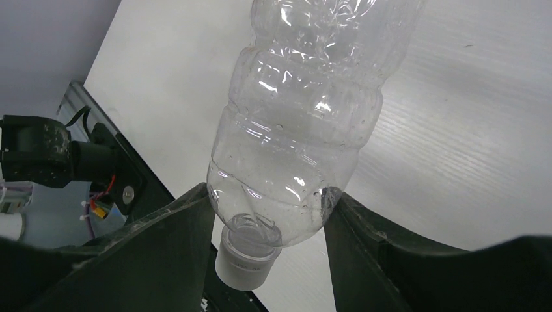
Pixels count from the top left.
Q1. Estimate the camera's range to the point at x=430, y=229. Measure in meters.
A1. around 0.221 meters

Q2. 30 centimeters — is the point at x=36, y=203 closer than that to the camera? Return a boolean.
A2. false

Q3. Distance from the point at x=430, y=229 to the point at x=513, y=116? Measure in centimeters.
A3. around 10.3 centimeters

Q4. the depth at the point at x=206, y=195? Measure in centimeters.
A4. around 12.4 centimeters

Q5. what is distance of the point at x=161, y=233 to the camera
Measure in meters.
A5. around 0.080 meters

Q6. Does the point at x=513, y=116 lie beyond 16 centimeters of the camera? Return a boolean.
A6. true

